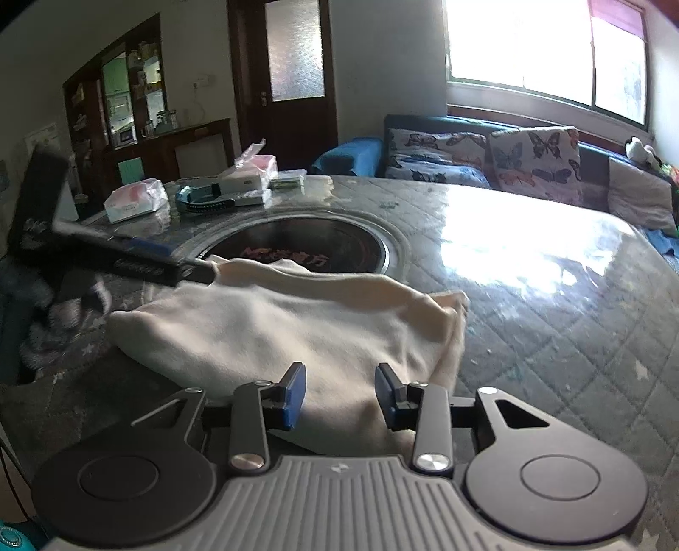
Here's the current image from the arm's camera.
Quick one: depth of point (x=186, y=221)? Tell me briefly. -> It's roughly 48.6 cm from the lens.
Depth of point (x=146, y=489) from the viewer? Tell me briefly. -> The depth is 4.0 cm.
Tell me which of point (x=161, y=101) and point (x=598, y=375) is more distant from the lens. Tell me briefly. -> I think point (x=161, y=101).
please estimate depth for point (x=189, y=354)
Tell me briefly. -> Looks like 19.8 cm.
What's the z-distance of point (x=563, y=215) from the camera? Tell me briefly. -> The camera is 44.5 cm from point (x=563, y=215).
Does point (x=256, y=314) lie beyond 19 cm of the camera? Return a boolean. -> True
